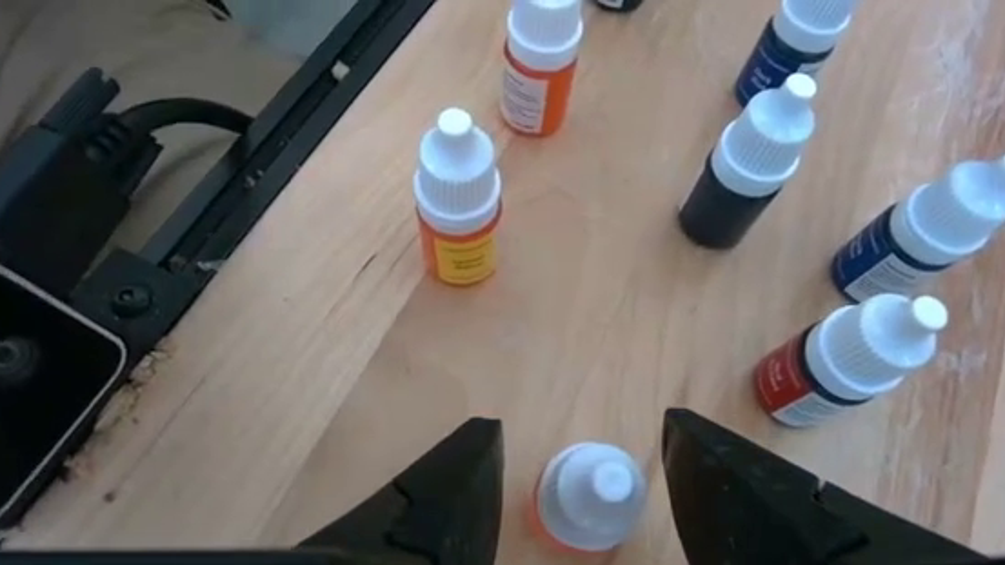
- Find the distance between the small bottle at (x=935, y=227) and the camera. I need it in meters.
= 0.123
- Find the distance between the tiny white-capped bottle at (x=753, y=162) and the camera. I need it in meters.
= 0.126
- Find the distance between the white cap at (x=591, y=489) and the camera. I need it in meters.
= 0.088
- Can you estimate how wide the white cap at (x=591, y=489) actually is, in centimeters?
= 1.8
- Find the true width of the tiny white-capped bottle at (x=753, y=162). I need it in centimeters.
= 1.7
